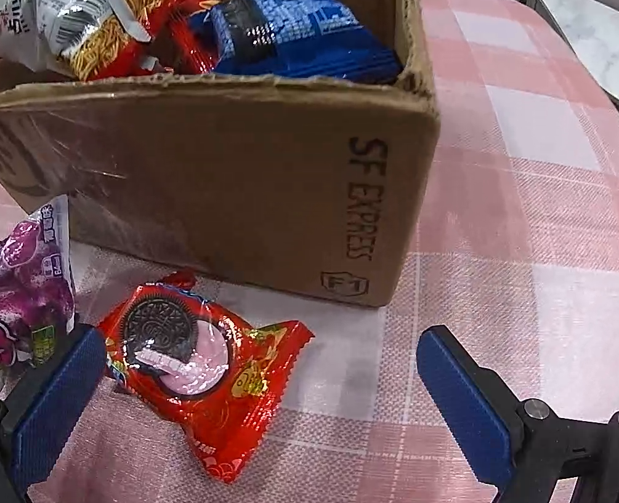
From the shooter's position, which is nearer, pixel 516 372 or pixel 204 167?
pixel 204 167

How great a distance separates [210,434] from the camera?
0.11 metres

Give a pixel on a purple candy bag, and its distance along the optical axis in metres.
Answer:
(16, 291), 0.114 metres

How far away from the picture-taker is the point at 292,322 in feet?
0.42

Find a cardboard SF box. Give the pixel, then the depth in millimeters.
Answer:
[232, 180], 96 millimeters

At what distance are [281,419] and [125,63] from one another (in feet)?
0.47

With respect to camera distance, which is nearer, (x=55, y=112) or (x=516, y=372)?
(x=55, y=112)

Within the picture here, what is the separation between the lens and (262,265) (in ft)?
0.44

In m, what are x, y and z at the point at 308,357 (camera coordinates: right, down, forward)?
(0.000, 0.040, 0.140)

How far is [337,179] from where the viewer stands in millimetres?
88

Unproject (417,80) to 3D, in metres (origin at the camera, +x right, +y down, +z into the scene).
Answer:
(0.023, -0.034, 0.069)

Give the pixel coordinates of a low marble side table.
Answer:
[614,39]

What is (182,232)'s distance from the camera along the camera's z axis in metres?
0.13

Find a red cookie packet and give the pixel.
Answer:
[201, 359]

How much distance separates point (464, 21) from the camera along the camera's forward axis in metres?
0.29

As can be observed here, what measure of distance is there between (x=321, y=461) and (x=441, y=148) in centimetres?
16.6

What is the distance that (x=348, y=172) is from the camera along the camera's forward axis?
0.09 m

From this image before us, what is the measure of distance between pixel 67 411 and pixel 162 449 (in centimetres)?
5.9

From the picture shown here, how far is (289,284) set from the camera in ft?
0.47

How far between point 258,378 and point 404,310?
66 mm

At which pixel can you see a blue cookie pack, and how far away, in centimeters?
(287, 26), 10.3 centimeters

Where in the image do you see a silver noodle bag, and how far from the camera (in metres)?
(84,14), 0.099 metres
